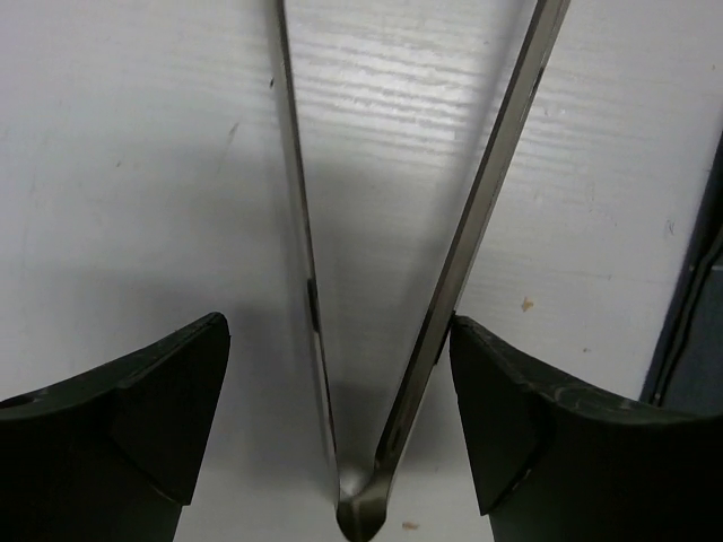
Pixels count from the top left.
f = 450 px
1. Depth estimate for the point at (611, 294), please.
About 16.1 centimeters.
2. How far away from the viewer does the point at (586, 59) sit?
About 14.1 centimeters.
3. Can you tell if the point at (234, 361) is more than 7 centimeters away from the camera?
Yes.
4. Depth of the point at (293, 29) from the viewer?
About 13.5 centimeters.
